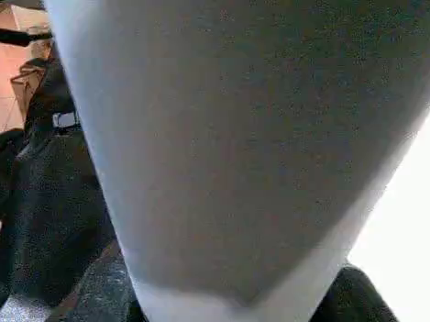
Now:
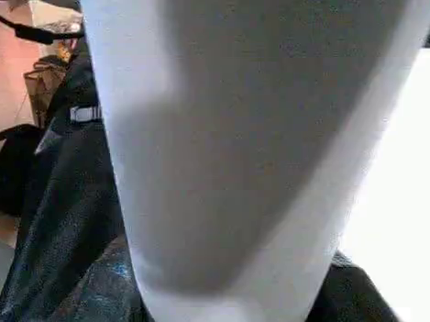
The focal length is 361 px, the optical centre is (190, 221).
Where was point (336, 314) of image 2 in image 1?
on the gripper
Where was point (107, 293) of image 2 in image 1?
on the gripper
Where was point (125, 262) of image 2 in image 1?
on the gripper
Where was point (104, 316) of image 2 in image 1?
on the gripper
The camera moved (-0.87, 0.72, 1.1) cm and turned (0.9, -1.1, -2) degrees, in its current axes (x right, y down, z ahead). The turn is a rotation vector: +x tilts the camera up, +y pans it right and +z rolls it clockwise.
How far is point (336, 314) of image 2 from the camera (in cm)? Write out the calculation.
Match in image 1: it moves with the camera, so can't triangulate
Depth by eye ~ 7.2 cm
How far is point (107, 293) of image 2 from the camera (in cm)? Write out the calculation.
Match in image 1: it moves with the camera, so can't triangulate
Depth by eye ~ 7.2 cm
